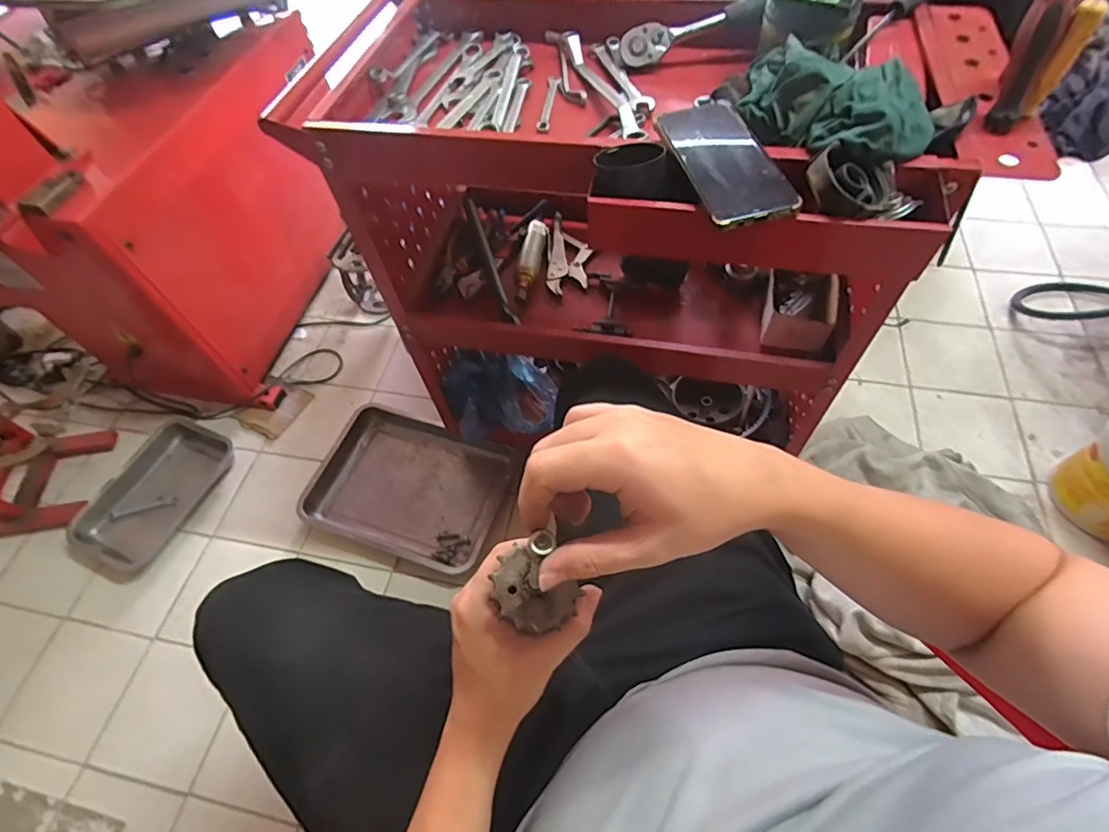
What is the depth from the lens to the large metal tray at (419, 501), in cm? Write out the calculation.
Edge pixels: (325, 458), (495, 521)
Actual span parallel to the image plane ~ 38.2 cm
Span in pixels = sqrt((495 - 325)**2 + (521 - 458)**2) = 181 px
Focal length ~ 530 px
Distance from the camera = focal length * actual span / span in pixels = 530 * 38.2 / 181 = 111.9 cm
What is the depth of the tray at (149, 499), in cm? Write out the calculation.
Edge pixels: (212, 429), (88, 566)
Actual span parallel to the image plane ~ 39.3 cm
Span in pixels = sqrt((212 - 88)**2 + (566 - 429)**2) = 185 px
Distance from the camera = focal length * actual span / span in pixels = 530 * 39.3 / 185 = 112.6 cm
